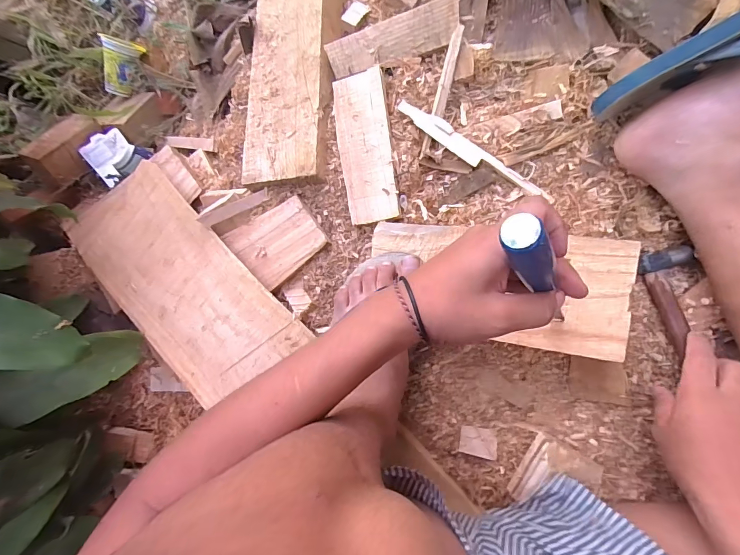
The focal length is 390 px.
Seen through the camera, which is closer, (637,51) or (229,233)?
(637,51)

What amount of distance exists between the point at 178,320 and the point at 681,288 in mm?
608

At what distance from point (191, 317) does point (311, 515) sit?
472 millimetres

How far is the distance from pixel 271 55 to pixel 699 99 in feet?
1.70

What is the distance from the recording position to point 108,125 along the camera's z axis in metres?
0.72

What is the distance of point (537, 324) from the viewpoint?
0.822ft

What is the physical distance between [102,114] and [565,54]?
77.5cm

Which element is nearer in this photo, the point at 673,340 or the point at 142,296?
the point at 673,340

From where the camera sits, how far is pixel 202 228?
21.00 inches

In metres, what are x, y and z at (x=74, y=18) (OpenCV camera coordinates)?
(-0.636, -0.558, 0.840)

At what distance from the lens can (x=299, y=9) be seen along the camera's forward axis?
566mm

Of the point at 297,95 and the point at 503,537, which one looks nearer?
the point at 503,537

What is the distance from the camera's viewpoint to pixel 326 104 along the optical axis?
20.86 inches

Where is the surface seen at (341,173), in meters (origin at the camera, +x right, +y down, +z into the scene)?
(-0.038, -0.138, 0.517)

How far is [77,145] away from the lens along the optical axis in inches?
27.59

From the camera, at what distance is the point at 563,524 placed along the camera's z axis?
35.5 cm

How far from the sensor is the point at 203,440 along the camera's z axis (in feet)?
0.77

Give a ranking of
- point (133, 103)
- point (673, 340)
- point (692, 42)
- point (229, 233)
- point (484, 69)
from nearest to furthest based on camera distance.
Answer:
point (692, 42) < point (673, 340) < point (484, 69) < point (229, 233) < point (133, 103)

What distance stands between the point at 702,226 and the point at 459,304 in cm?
28.1

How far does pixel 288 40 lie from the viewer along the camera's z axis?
22.22 inches

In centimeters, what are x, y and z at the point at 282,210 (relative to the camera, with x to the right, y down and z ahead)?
(-11.9, -9.1, 52.9)

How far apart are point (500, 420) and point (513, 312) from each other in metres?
0.24

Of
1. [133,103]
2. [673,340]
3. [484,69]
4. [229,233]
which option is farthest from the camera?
[133,103]
